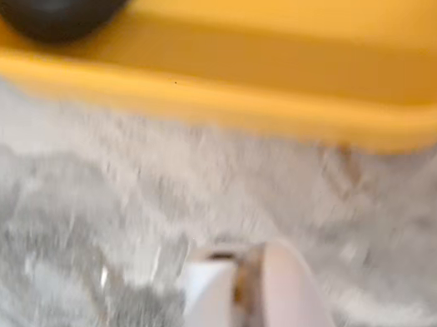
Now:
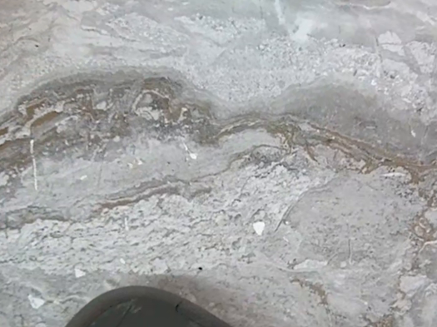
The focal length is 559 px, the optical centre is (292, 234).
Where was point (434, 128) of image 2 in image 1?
out of view
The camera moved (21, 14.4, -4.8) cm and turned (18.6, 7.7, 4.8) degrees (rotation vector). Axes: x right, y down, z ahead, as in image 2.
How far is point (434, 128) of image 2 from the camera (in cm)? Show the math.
Same point in image 1: out of view, so can't triangulate
Estimated depth: about 27.3 cm
